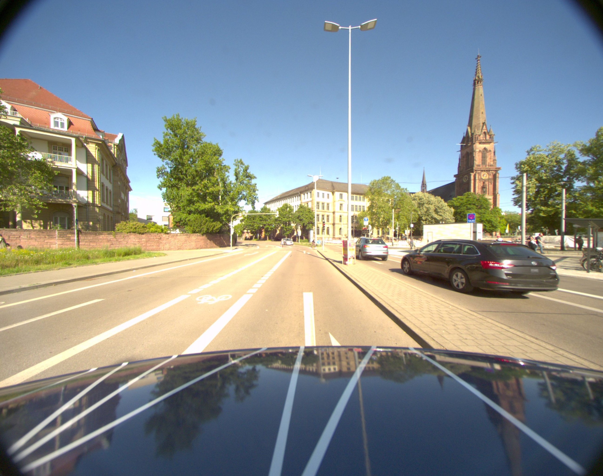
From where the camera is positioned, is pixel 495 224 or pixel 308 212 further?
pixel 495 224

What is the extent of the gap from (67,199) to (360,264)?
3878 centimetres

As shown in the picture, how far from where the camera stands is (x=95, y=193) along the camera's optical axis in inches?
1171

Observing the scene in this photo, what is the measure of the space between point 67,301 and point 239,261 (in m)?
10.1

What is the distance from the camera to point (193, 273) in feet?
35.5

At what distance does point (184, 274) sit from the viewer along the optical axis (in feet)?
34.5

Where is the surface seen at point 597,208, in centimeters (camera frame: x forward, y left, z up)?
(3441, -4799, 520)

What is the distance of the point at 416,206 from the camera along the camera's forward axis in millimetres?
62455

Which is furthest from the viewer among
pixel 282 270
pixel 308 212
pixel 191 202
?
pixel 308 212

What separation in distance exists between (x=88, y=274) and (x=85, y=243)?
49.2 feet

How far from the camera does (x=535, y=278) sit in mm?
4322

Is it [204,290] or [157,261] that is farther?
[157,261]

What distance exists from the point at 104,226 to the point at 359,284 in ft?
140

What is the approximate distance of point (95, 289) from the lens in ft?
25.6

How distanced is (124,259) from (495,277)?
19955 mm

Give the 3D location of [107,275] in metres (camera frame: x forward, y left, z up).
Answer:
(10.12, 9.32, -1.68)

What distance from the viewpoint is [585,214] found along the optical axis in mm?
40739

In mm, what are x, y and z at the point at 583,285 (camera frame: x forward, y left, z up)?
(7639, -10145, -1615)

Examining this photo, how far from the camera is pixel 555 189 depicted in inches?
1486

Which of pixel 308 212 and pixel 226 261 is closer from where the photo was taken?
pixel 226 261

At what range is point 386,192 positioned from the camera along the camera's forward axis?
63.5 meters

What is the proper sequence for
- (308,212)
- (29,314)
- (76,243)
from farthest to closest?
1. (308,212)
2. (76,243)
3. (29,314)

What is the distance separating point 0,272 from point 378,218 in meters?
64.2
